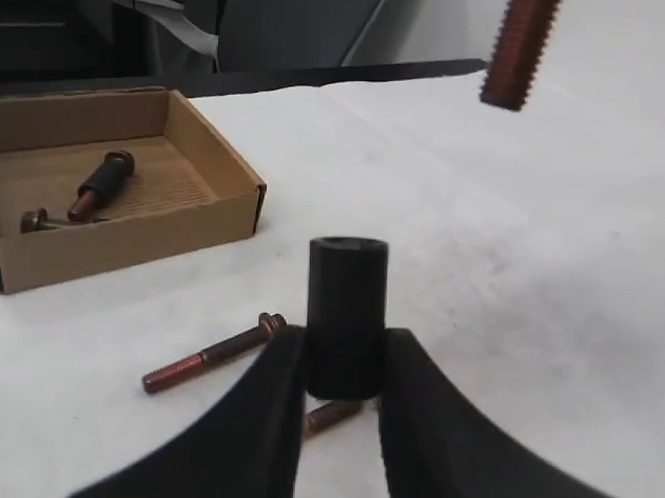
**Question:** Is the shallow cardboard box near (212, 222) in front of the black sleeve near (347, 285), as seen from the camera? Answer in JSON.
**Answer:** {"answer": false}

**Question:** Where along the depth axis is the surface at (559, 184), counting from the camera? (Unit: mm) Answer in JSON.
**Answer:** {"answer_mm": 521}

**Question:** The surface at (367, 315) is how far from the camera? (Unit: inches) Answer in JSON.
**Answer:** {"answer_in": 4.4}

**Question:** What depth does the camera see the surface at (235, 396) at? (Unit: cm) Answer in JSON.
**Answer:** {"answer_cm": 8.6}

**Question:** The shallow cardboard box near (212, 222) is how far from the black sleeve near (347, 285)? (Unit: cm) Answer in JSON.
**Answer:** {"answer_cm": 22.8}

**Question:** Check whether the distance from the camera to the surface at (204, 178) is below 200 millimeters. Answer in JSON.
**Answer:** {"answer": false}

